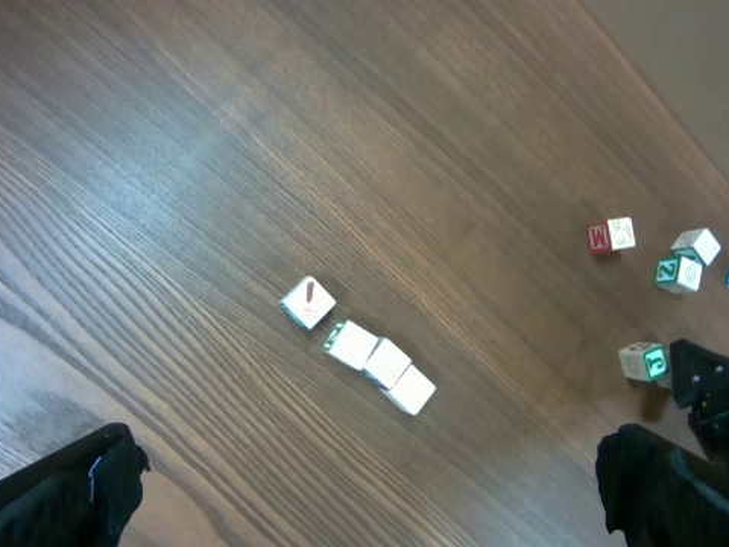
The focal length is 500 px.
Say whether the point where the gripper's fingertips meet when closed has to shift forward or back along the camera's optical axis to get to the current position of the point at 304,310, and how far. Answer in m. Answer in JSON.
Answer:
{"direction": "forward", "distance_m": 0.287}

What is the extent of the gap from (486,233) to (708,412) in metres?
0.244

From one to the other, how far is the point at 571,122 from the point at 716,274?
0.249 metres

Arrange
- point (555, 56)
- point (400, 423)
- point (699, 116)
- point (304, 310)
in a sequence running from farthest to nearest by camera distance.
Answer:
point (699, 116), point (555, 56), point (400, 423), point (304, 310)

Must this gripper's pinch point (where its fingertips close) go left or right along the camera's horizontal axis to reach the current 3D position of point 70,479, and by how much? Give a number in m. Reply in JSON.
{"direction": "left", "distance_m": 0.047}

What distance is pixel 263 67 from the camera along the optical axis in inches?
16.51

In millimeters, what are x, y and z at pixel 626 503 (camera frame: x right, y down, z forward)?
(49, 43, 89)

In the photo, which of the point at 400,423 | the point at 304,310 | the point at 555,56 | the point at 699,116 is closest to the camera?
the point at 304,310

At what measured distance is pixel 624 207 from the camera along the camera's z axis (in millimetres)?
519

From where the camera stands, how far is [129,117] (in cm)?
38.6

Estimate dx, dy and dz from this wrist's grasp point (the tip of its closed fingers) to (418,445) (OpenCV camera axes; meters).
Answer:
(0.046, 0.117, 0.335)

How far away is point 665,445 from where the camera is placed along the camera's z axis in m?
0.079

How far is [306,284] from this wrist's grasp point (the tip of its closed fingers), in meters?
0.293

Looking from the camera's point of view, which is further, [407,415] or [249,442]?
[407,415]

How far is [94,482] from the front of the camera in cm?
8.2

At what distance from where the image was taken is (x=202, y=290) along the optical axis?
0.390 meters

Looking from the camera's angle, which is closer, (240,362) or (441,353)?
(240,362)

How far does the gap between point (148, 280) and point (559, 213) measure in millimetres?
386

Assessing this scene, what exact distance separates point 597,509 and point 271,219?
16.59 inches

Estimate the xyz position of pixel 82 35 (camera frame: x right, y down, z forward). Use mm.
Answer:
(-216, -182, 381)

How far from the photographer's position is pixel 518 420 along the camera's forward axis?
0.461 metres

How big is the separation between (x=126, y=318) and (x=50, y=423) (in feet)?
0.289

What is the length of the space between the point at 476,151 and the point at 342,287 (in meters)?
0.188

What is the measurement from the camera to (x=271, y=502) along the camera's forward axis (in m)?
0.392

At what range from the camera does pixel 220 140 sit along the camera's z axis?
404 mm

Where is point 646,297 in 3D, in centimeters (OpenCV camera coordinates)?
(30.2, 2.5, 51.7)

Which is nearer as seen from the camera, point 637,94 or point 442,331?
point 442,331
